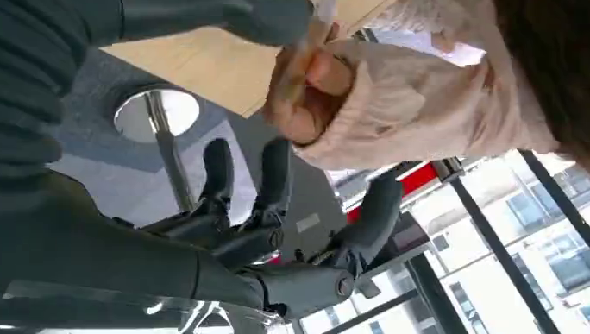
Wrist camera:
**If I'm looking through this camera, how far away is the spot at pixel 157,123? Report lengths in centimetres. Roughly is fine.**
Maybe 163 centimetres.

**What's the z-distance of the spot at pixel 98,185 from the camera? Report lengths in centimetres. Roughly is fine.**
About 198 centimetres.

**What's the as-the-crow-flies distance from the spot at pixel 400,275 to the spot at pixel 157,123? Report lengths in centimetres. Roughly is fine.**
I'd say 242 centimetres.

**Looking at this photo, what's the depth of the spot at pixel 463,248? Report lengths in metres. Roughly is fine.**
Its depth is about 2.99 metres.

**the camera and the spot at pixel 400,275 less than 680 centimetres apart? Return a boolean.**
true

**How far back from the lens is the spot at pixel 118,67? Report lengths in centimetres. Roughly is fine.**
It's about 140 centimetres away.

